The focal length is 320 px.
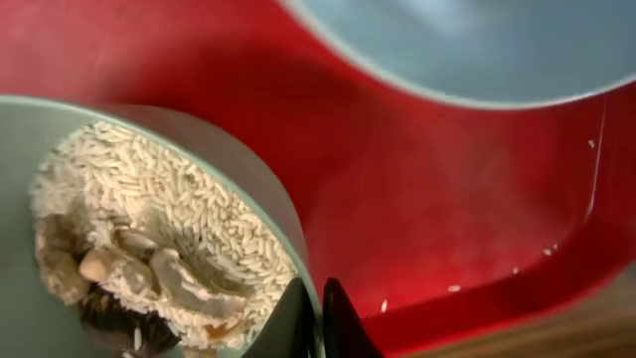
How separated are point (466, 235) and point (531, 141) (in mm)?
46

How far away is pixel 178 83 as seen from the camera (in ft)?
0.34

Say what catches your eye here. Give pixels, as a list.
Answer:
- pale green bowl (149,129)

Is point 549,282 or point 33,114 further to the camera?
point 549,282

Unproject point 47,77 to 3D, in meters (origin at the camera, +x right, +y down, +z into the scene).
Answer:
(-0.085, -0.032, 0.101)

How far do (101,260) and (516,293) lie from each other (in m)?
0.17

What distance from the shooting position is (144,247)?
105 mm

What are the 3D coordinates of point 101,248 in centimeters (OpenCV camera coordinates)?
(-7.1, 2.2, 10.5)

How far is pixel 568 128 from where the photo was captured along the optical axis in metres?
0.12

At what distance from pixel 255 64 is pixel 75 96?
60 millimetres

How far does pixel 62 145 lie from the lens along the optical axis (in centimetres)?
9.8

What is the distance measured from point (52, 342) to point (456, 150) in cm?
16.0

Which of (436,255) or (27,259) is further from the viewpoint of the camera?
(436,255)

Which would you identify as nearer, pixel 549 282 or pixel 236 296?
pixel 236 296

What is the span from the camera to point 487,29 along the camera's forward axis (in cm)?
8.5

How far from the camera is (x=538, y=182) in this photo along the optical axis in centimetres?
13.1

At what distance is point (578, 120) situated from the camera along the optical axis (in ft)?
0.39

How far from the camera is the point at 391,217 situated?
0.13 m
